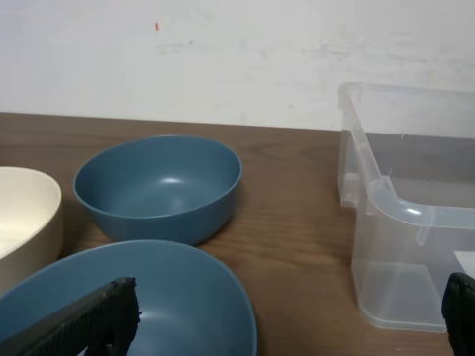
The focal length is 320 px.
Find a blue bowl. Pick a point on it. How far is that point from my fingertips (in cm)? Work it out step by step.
Where the fingertips would meet: pixel (281, 292), depth ≈ 9.5 cm
Blue bowl: pixel (155, 186), depth ≈ 40.1 cm
Forward = object depth − fingertip depth = 40.1 − 9.5 = 30.6 cm
Right of the fingertips ≈ -16.0 cm
Down from the fingertips ≈ -2.4 cm
Distance = √(forward² + right² + down²) = √(30.6² + (-16.0)² + (-2.4)²) = 34.6 cm
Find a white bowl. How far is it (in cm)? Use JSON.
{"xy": [12, 194], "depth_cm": 33.3}
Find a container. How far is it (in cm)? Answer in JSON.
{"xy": [470, 166], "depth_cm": 45.8}
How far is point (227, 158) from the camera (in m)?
0.376
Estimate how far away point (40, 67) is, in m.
0.555
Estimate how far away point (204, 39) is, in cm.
52.5
